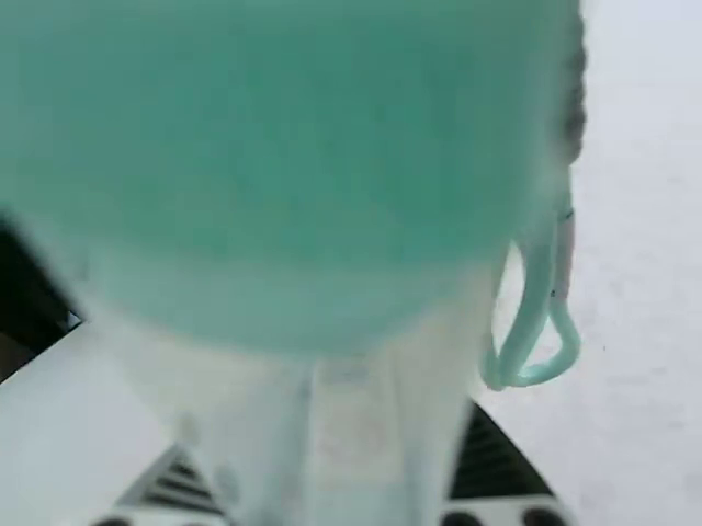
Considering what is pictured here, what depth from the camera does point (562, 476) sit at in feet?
0.63

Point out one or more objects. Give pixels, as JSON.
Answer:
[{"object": "pouch", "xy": [286, 164]}]

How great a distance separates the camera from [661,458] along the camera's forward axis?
18.0 centimetres

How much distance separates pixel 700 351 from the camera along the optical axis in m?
0.20

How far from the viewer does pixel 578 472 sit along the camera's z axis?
0.624 ft

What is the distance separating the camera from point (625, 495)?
17.7 centimetres
